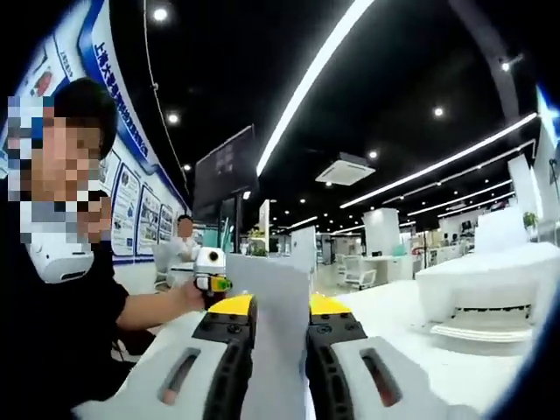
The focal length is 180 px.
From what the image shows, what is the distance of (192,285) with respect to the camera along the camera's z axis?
0.365m

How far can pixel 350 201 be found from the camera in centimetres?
505.1

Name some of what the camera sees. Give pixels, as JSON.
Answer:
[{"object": "printer", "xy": [481, 293]}, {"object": "papers", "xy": [275, 289]}]

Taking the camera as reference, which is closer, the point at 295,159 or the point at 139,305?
the point at 139,305

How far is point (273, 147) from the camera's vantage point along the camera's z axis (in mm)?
2728

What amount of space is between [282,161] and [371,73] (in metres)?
2.437

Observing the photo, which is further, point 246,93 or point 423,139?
point 423,139

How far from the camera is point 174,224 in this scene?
167.43 inches

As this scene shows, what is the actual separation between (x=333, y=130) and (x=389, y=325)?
2.887 metres

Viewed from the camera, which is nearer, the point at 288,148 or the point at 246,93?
the point at 246,93

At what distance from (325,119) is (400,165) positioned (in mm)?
2223

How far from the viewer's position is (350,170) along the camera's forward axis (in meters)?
3.250

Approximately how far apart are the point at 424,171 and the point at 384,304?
402.7cm

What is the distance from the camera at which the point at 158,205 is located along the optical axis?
3.083 metres

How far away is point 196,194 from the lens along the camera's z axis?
1203 millimetres

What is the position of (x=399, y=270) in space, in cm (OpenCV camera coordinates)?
(225.5, 108.8, 280.1)

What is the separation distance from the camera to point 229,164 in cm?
96.6

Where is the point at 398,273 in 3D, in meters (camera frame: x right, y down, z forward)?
(2.243, 1.140, 2.802)
